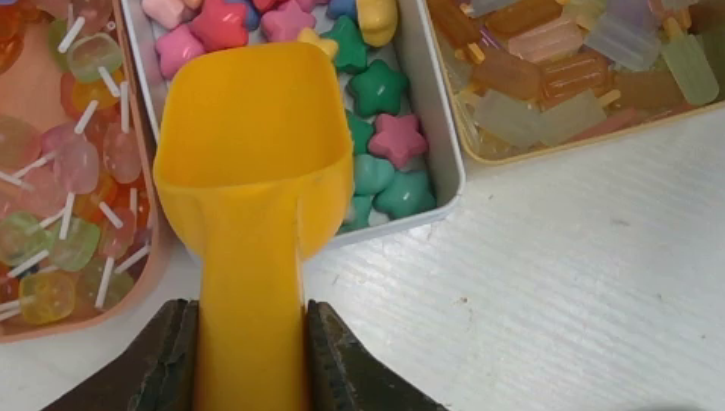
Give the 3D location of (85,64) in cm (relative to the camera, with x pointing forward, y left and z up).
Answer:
(23.7, 10.4, 5.3)

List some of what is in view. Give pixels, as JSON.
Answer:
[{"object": "orange plastic scoop", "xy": [254, 170]}]

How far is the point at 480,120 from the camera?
0.905 feet

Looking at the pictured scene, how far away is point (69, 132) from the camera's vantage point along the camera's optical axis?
25.5cm

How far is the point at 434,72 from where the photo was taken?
236mm

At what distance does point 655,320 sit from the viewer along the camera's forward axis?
0.958ft

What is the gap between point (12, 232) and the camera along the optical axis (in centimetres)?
25.5

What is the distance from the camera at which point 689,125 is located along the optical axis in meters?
0.300

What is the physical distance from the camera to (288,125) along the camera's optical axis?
0.631ft

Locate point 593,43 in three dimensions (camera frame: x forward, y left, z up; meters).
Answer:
(0.283, -0.091, 0.065)

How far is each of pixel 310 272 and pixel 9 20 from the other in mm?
162

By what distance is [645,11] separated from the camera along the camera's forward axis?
0.283 meters

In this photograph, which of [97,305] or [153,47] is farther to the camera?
[153,47]

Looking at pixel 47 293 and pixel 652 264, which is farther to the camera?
pixel 652 264

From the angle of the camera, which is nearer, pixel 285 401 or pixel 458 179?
pixel 285 401

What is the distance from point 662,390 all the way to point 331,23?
8.09 inches

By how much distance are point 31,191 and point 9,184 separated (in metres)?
0.010
